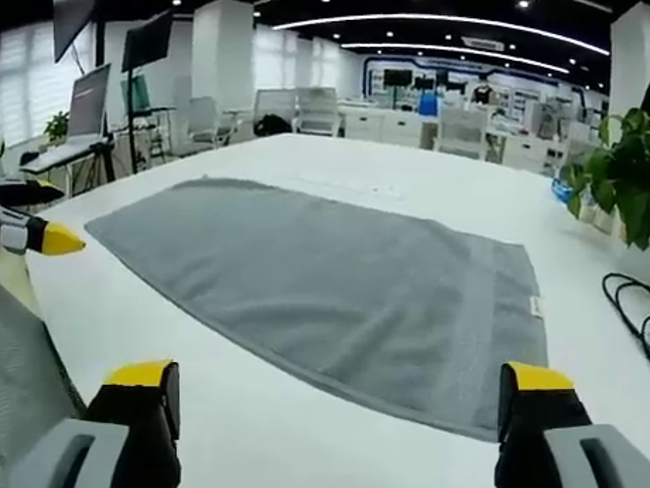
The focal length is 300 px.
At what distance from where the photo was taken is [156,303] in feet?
0.949

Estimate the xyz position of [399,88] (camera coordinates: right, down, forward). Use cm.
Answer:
(151.0, -317.5, 539.6)

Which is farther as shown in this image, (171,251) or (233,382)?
(171,251)

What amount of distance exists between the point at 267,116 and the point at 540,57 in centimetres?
602.9

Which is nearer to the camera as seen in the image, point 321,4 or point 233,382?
point 233,382

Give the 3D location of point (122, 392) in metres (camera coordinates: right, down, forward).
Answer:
(-0.065, 0.048, 0.070)

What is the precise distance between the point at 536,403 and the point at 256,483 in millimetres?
167

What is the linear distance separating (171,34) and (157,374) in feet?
19.177

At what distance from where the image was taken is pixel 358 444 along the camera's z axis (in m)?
0.169

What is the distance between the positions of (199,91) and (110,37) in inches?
76.28

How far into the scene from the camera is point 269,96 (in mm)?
2945

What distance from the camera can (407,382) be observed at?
0.215 m

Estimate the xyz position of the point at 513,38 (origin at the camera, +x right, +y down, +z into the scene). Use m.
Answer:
(3.797, -4.117, 4.050)

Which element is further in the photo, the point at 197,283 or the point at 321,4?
the point at 321,4

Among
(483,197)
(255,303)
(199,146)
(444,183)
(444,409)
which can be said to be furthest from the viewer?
(199,146)

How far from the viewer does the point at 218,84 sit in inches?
155.50

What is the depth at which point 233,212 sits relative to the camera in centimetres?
50.6

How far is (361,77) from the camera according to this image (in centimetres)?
583.3

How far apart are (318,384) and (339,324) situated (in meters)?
0.071

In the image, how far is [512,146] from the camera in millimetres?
2192

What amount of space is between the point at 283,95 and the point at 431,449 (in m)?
3.312

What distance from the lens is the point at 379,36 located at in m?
5.315

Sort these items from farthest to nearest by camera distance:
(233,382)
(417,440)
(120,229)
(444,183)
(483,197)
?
(444,183)
(483,197)
(120,229)
(233,382)
(417,440)
